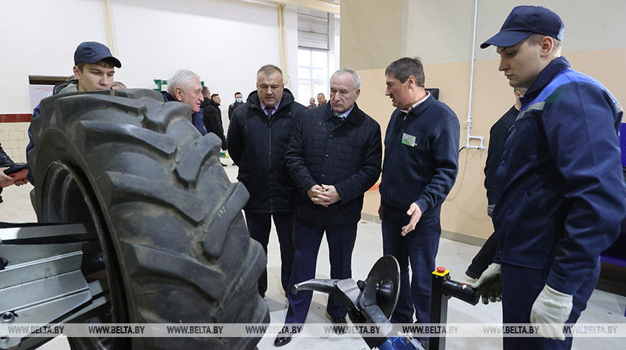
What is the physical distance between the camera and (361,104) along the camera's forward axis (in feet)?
14.5

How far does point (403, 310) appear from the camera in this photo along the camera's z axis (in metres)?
2.19

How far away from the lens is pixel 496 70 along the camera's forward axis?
3.29m

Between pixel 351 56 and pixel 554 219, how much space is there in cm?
365

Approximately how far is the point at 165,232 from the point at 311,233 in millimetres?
1612

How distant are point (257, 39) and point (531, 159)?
10177 millimetres

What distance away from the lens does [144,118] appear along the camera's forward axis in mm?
788

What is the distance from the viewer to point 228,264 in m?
0.72

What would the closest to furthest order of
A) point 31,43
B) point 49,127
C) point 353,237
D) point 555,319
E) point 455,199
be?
point 49,127 → point 555,319 → point 353,237 → point 455,199 → point 31,43

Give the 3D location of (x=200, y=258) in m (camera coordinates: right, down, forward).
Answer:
(-0.22, 0.16, 0.69)

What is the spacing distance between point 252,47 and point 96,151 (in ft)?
34.0

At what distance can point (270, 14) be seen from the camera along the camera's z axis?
10.4 m

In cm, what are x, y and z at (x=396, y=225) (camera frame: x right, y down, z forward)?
(51, 31, 216)

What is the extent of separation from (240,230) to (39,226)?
1.69ft

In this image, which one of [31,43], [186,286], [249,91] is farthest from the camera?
[249,91]

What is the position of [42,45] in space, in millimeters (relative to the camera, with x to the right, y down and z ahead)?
(-5636, -2702, 7254)

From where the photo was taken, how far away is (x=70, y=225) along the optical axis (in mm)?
913

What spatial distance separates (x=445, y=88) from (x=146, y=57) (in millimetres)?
7538

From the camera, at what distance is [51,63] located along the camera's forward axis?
24.3 feet

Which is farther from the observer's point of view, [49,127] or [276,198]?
[276,198]

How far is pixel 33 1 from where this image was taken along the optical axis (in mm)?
7109
